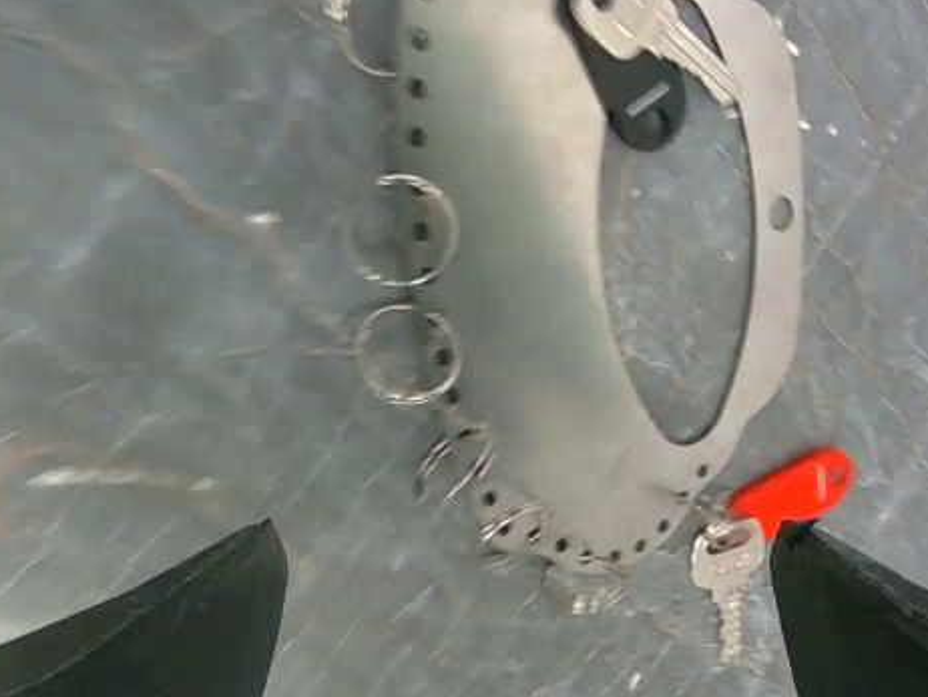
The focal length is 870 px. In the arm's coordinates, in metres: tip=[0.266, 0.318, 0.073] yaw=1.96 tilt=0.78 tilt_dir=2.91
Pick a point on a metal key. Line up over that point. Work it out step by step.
Metal key: pixel (631, 25)
Going straight down, the gripper lands at: (393, 452)
Gap right in the picture: about 0.058 m
Gap up in the picture: about 0.095 m
Picture right, in the arm's axes = (cos(yaw), sin(yaw)) = (cos(1.96), sin(1.96)) = (-0.379, 0.925)
Picture up, in the arm's axes = (-sin(yaw), cos(yaw)) = (-0.925, -0.379)
Move = gap right * picture right + gap up * picture up = 0.058 * (-0.379, 0.925) + 0.095 * (-0.925, -0.379) = (-0.110, 0.018) m
New position = tip + move = (0.266, 0.318) + (-0.110, 0.018) = (0.156, 0.336) m
Distance to move = sqrt((-0.110)^2 + 0.018^2) = 0.111 m
Lined up already (within 0.02 m)? 0.111 >= 0.02, so no
